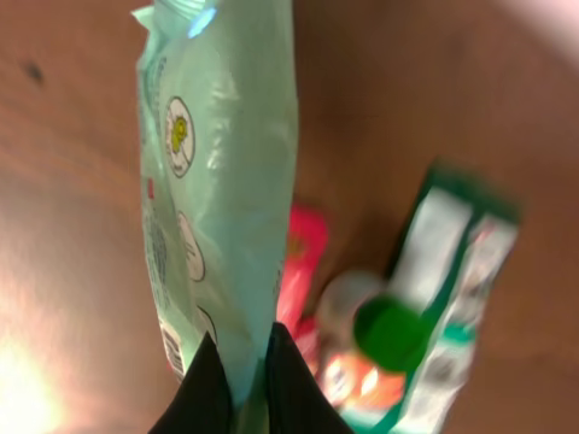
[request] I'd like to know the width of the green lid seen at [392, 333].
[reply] 6.4 centimetres
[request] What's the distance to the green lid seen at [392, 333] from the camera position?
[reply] 30.8 centimetres
